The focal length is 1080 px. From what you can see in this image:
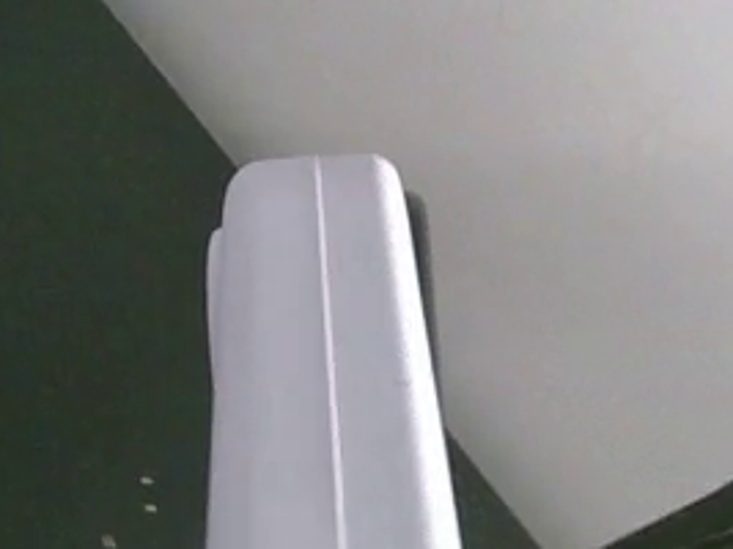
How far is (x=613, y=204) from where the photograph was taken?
64.9cm

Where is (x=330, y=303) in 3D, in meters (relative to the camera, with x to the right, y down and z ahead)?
(-0.003, 0.003, 0.092)

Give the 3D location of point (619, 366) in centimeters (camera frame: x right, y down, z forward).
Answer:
(15.7, 5.8, 67.5)

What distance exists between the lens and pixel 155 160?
2.051ft

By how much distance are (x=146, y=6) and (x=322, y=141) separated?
15.8 centimetres

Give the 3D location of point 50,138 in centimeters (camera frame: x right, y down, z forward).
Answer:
(-16.7, -7.1, 57.7)

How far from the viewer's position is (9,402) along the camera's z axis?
1.502ft

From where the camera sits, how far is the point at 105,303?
53.1 cm

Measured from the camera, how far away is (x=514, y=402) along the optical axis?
0.714m

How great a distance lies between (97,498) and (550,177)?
0.342 meters

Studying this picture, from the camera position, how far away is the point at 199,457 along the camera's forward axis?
51.1 cm

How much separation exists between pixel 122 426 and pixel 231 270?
413mm

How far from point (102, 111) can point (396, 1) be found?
0.191m

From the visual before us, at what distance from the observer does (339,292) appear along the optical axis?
93 mm

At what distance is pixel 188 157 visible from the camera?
0.648 meters

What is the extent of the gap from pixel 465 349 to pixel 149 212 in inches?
9.36

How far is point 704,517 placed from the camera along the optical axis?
166mm
